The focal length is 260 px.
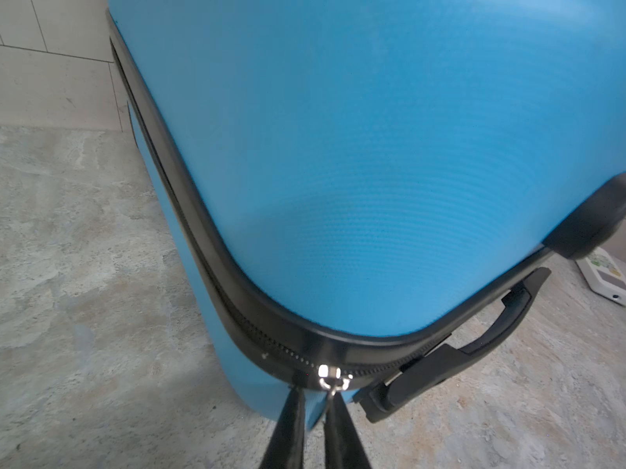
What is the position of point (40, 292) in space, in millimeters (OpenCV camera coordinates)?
(-193, 38, 181)

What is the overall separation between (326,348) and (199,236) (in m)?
0.06

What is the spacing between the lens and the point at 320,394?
85 millimetres

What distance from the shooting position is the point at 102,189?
27.6cm

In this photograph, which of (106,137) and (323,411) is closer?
(323,411)

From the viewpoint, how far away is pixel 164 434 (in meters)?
0.14

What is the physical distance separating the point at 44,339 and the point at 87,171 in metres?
0.20

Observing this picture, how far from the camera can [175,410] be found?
148 millimetres

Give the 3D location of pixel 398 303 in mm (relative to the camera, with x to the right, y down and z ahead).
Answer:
(24, 18, 73)

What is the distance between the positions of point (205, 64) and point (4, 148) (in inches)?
14.59

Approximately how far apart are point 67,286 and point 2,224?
92 mm

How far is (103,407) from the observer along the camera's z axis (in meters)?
0.14

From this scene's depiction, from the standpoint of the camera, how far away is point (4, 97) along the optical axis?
12.87 inches

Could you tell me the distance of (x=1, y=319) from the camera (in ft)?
0.53

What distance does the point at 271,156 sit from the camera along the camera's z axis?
65mm

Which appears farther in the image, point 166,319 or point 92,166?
point 92,166

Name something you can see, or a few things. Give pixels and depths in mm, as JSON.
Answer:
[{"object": "bright-blue hard-shell suitcase", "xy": [353, 162], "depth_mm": 54}]

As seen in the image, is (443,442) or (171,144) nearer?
(171,144)
